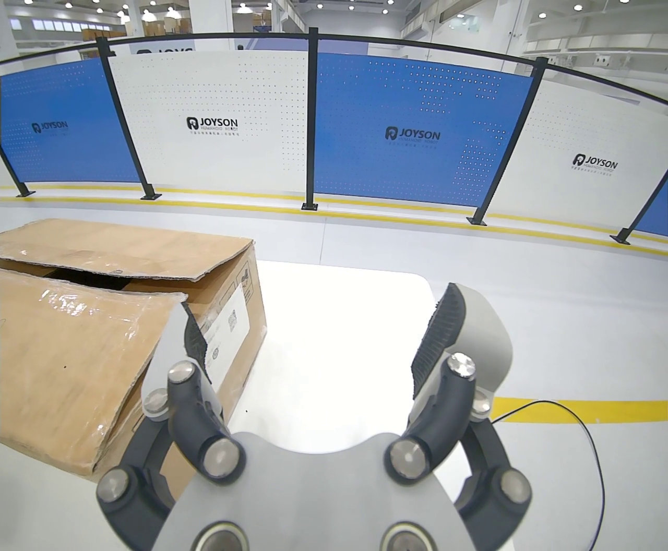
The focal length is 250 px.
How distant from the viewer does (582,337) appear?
3.993 ft

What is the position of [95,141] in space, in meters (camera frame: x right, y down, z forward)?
(-1.909, -1.131, 1.964)

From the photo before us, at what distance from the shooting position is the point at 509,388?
0.989 metres

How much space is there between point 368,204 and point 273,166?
2.929 feet

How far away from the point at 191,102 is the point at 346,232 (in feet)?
4.907

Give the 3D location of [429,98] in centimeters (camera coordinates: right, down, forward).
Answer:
(72.8, -125.2, 169.4)

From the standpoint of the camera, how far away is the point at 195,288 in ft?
0.731

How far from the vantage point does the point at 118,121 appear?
186.3 centimetres

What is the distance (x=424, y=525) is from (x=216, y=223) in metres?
2.131

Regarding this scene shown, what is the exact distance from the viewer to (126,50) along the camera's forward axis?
1.566 metres

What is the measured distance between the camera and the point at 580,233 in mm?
2133

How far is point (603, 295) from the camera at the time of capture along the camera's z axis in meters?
1.505

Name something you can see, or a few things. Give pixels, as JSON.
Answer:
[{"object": "box", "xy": [79, 334]}]

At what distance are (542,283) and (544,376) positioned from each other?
80.7cm

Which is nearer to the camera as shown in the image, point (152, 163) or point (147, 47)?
point (147, 47)

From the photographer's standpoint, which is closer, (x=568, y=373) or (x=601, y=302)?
(x=568, y=373)

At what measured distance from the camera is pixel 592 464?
2.499 feet
